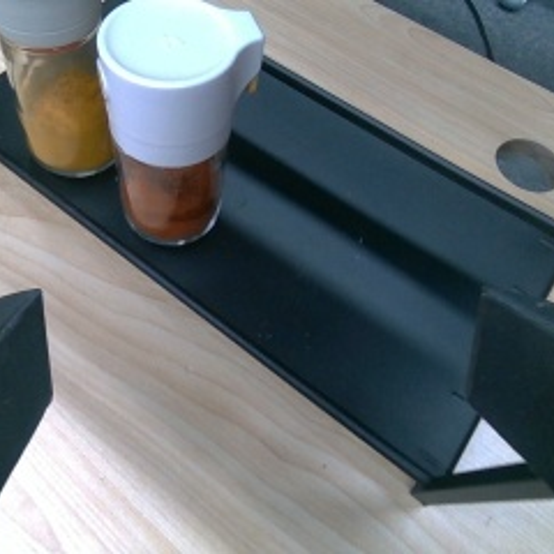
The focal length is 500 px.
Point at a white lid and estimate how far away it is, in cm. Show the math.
Pixel: (181, 47)
Opposite edges: (102, 83), (245, 83)
Apparent span = 245 − 102 = 143 px
Real span ≈ 6.2 cm
Distance = focal length × real span ÷ apparent span = 500 × 6.2 ÷ 143 = 21.7 cm
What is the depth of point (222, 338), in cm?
30.3
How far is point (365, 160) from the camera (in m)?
0.352
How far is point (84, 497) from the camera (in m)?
0.260
